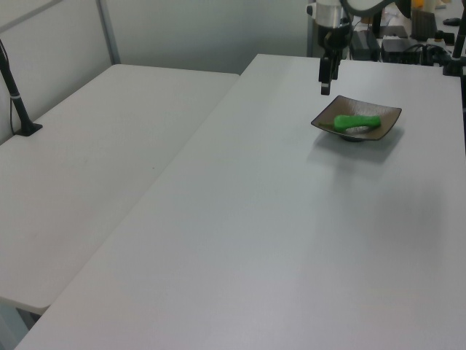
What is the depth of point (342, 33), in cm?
104.2
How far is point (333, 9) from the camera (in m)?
1.000
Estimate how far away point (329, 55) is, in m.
1.073
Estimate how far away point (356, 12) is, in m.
0.905
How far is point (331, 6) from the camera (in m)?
0.998
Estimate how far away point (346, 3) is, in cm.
90.3
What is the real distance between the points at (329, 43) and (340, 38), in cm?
2.7
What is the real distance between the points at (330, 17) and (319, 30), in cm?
5.6
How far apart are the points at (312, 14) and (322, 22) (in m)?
0.057
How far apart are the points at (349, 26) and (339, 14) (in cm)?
6.4
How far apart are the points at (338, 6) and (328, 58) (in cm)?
11.7
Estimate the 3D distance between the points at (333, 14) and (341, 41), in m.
0.072
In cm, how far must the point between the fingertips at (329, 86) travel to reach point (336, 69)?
5.3
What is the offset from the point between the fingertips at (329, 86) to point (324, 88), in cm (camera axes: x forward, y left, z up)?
-5.3, 2.4, -1.6
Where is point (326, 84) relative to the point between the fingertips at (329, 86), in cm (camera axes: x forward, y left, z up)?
-6.2, 2.1, -0.7
